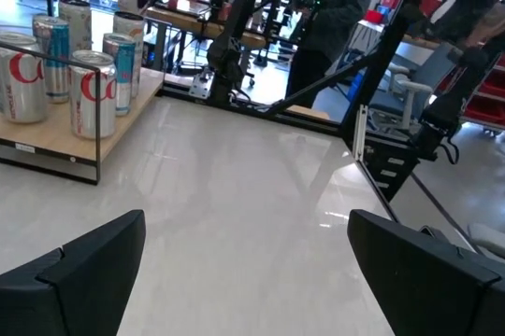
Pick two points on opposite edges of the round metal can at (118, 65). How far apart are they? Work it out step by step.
Actual size ≈ 13.8 cm
Opposite edges: (118, 34), (118, 115)
Size in pixels = 115 - 34 = 81 px
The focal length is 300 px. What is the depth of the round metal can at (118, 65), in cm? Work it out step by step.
Distance from the camera = focal length × actual size / size in pixels = 300 × 13.8 / 81 = 51.1 cm
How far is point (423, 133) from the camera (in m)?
0.940
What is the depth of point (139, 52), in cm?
57.0
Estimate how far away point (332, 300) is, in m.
0.402
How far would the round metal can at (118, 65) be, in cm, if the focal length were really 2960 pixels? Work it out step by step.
Distance from the camera = focal length × actual size / size in pixels = 2960 × 13.8 / 81 = 504.3 cm
